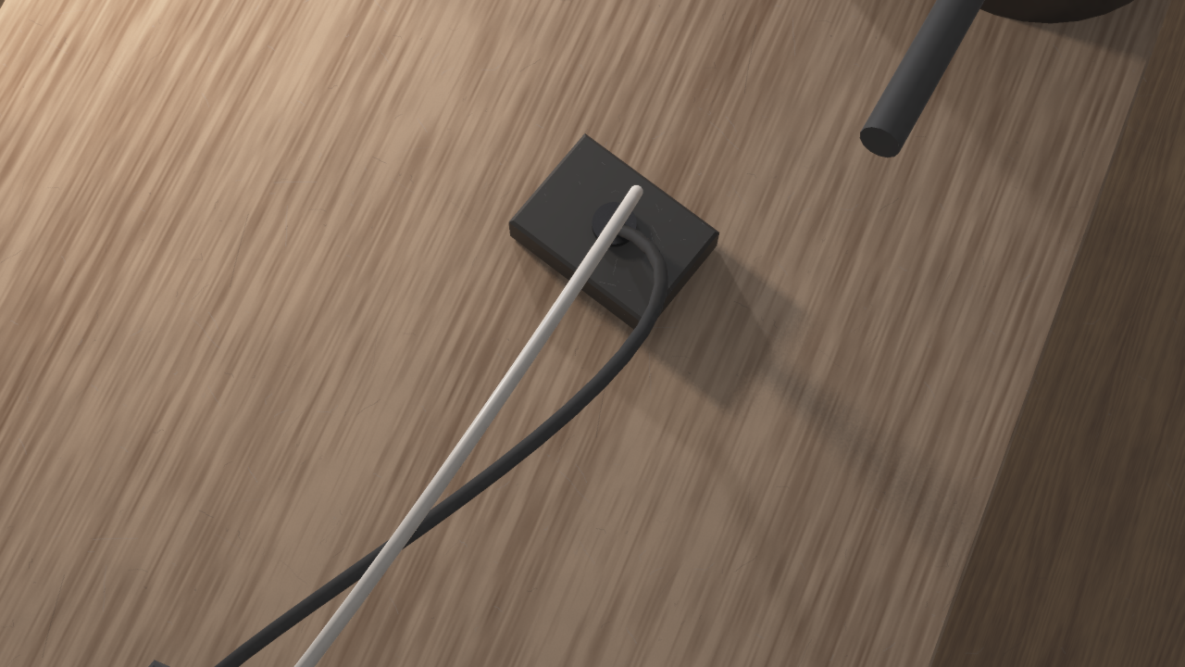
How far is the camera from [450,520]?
3.096 ft

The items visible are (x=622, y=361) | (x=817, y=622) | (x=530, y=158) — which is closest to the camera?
(x=622, y=361)

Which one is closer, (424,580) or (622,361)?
(622,361)

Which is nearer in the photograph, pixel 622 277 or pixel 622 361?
pixel 622 361

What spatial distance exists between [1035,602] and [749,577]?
1.000 metres

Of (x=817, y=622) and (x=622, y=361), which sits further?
(x=817, y=622)

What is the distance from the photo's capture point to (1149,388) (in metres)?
1.912

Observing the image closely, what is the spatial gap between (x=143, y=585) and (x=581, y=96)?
1.223 ft

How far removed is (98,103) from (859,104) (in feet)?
1.469

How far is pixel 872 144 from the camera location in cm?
86.7

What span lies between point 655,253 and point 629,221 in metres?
0.083

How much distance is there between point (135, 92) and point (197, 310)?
14.2 cm

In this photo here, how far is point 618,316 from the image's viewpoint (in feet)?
3.188

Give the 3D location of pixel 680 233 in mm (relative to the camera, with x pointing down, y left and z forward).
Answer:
(-56, -49, 963)

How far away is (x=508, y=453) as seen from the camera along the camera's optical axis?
770 mm

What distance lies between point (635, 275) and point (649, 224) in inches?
1.22

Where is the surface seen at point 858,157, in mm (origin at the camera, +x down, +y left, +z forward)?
(-103, -155, 1006)

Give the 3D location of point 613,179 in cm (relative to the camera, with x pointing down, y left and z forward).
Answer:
(-8.7, -1.2, 97.2)

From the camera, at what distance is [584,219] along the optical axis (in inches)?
38.01

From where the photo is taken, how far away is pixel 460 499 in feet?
2.517

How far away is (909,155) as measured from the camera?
1006mm

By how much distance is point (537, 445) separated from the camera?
771mm

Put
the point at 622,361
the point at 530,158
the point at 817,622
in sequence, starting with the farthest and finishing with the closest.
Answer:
1. the point at 530,158
2. the point at 817,622
3. the point at 622,361
